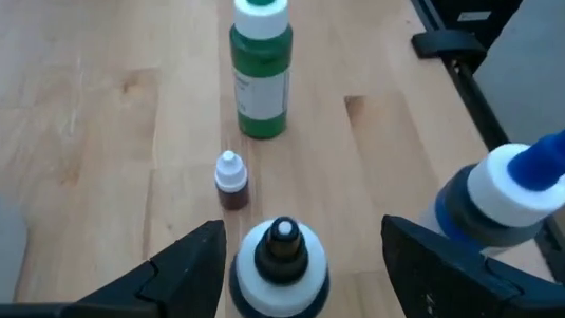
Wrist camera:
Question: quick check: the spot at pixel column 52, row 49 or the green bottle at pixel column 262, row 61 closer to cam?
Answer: The green bottle at pixel column 262, row 61

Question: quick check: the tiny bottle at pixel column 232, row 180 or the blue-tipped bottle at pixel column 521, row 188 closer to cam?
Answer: The blue-tipped bottle

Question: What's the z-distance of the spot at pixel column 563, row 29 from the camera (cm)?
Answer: 154.4 centimeters

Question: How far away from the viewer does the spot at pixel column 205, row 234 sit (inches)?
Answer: 3.6 inches

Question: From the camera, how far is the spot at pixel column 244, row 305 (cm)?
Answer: 10.3 centimeters

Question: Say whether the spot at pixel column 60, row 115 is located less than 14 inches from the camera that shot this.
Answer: Yes

